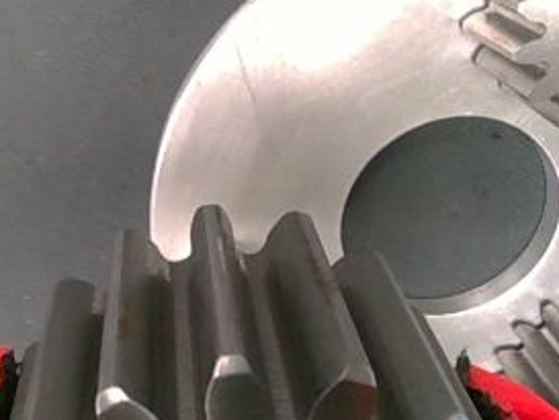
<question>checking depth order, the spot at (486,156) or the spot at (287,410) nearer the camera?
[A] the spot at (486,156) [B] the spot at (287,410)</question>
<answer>B</answer>
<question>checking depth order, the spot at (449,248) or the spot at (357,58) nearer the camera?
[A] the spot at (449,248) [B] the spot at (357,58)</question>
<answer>B</answer>
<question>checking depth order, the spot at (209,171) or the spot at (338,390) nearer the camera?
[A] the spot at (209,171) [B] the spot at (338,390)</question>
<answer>B</answer>
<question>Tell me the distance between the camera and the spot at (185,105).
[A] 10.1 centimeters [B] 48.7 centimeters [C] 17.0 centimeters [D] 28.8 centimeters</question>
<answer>C</answer>
